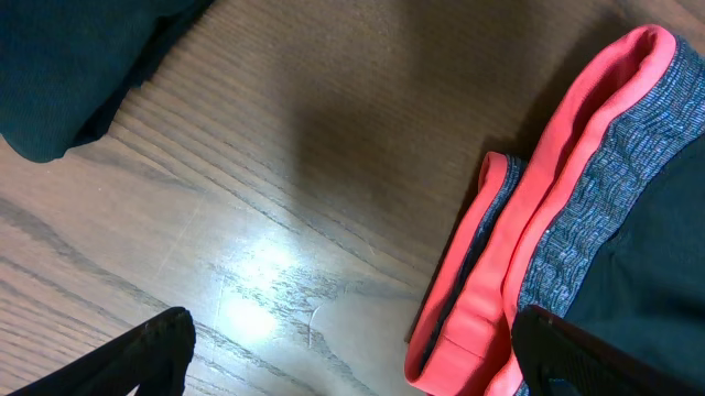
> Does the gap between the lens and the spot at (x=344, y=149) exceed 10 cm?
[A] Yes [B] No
A
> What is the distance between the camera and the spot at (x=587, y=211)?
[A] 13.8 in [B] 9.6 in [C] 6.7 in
C
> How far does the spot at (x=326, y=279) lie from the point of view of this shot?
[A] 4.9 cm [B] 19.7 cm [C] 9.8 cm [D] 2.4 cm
B
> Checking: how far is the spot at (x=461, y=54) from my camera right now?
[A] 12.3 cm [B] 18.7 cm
B
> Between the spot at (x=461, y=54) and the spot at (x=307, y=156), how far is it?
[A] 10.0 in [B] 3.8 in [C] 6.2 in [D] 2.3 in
B
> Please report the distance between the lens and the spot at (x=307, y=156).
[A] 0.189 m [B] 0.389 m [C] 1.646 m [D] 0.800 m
A
